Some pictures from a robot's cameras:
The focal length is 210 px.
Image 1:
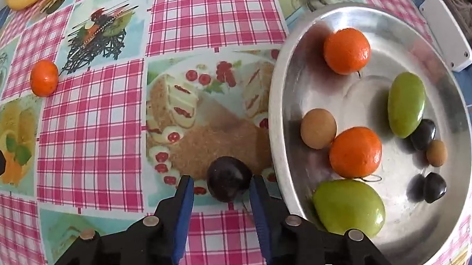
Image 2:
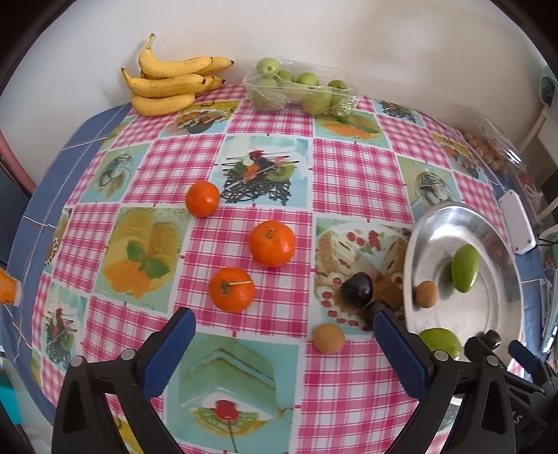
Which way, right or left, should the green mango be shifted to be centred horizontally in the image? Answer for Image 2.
left
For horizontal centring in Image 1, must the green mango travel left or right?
left
